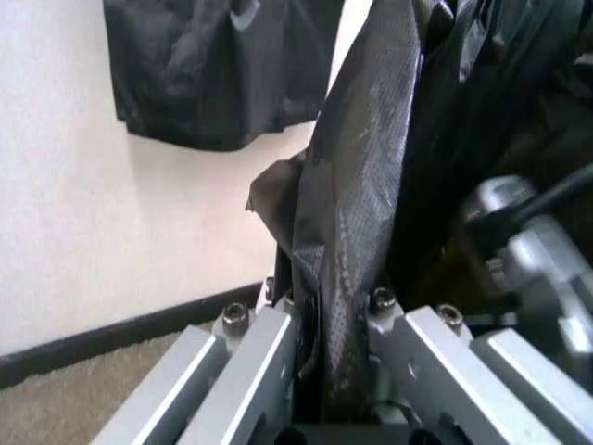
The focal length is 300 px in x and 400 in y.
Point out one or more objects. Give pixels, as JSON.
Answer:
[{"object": "black film", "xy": [352, 214]}]

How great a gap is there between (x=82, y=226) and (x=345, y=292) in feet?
1.426

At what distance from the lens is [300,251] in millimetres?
104

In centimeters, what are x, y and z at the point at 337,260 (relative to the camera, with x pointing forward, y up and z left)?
(9.4, -0.9, -1.4)

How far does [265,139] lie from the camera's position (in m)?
0.470

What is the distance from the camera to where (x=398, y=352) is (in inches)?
3.29

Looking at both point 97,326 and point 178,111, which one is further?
point 97,326

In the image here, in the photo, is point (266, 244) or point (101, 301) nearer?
point (101, 301)

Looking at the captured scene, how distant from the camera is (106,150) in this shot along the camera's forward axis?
0.370 metres

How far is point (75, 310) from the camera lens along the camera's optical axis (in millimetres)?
465

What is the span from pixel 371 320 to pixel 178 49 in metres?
0.265

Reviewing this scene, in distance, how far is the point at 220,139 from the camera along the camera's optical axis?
32.1 centimetres

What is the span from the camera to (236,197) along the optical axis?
1.646 feet

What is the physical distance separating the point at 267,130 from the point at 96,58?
0.195m

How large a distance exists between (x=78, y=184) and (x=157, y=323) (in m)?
0.251

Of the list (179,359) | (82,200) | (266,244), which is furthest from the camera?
(266,244)

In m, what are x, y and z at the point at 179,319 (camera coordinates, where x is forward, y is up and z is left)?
(0.575, -0.138, 0.221)

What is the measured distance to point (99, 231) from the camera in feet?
1.374
